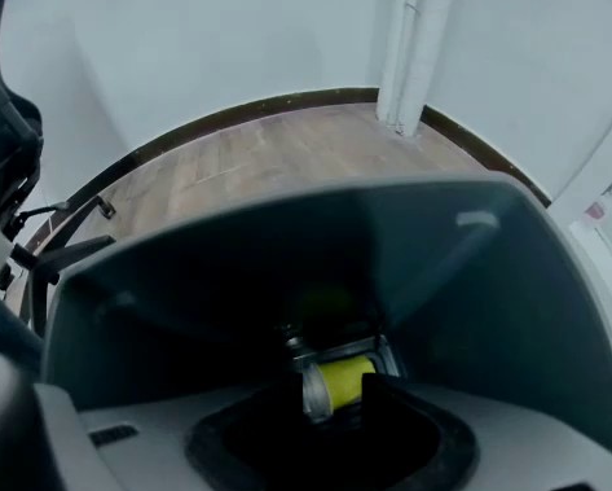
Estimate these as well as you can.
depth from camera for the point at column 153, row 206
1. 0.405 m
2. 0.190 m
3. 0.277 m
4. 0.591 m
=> 4
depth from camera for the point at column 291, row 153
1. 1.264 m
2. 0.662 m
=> 2
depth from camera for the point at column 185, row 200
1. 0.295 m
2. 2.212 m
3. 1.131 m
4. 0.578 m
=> 4
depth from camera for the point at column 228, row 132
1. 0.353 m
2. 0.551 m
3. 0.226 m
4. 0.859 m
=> 4
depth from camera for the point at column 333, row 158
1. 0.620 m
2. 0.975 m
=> 1
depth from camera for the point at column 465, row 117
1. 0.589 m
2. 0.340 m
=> 1
